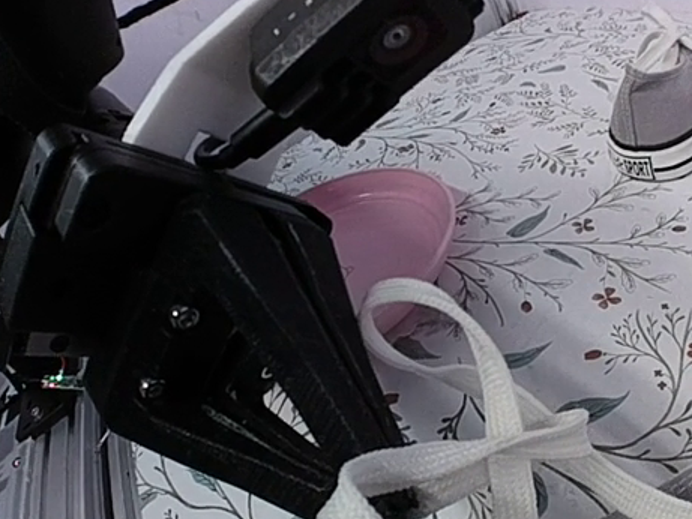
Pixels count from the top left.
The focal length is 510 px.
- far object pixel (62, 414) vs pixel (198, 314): pixel (62, 414)
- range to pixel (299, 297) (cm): 11.0
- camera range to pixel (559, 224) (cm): 28.8
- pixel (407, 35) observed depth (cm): 10.8
